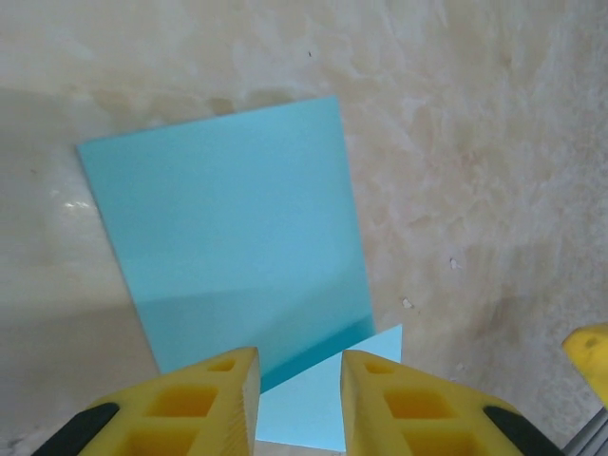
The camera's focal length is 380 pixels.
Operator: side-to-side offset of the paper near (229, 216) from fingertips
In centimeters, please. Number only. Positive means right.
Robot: -2.6
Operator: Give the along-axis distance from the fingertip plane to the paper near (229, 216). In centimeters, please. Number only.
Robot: 5.7
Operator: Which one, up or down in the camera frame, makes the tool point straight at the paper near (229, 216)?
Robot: up
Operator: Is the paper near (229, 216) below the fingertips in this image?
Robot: no
